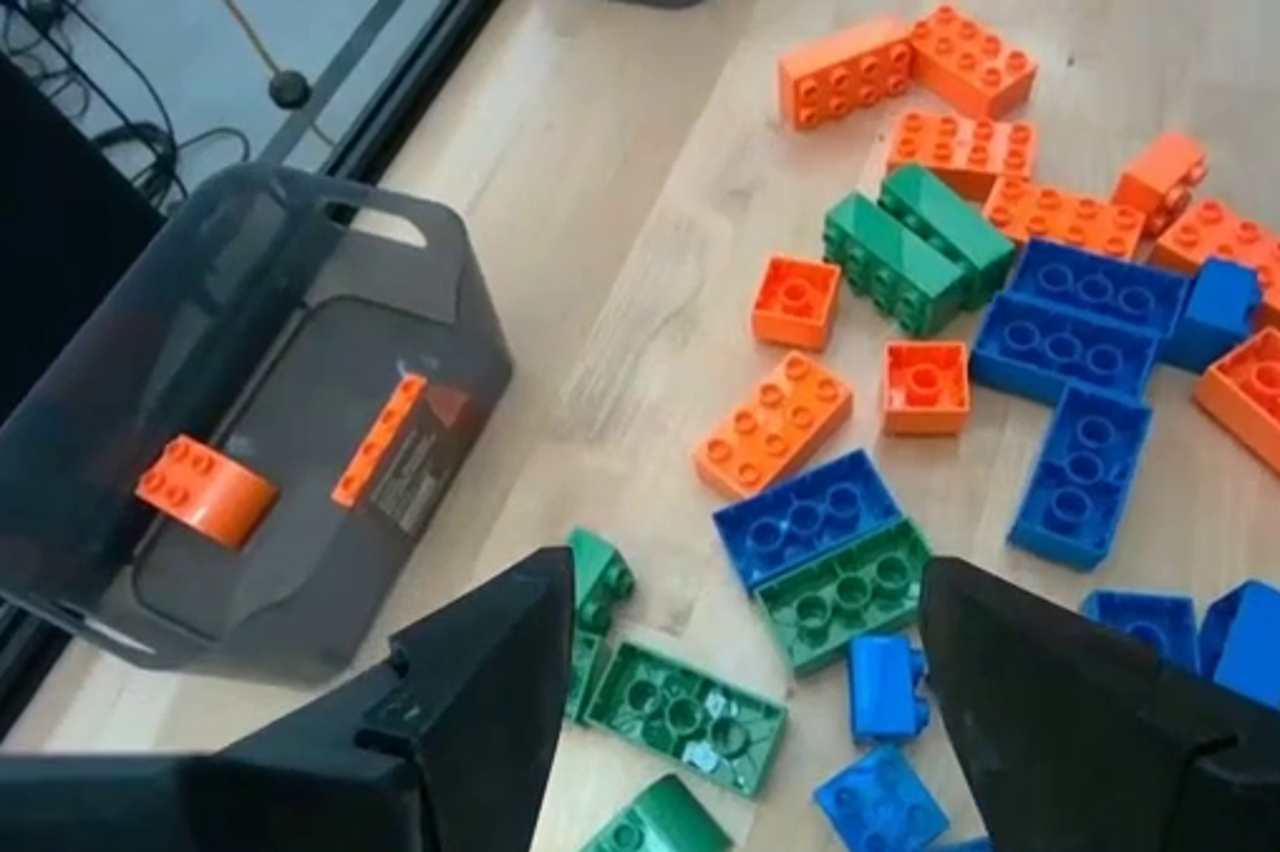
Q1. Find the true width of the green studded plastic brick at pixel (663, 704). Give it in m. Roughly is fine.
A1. 0.03m

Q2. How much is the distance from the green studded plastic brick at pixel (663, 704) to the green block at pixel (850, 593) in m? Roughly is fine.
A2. 0.08m

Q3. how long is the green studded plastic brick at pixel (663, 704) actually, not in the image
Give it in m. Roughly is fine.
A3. 0.07m

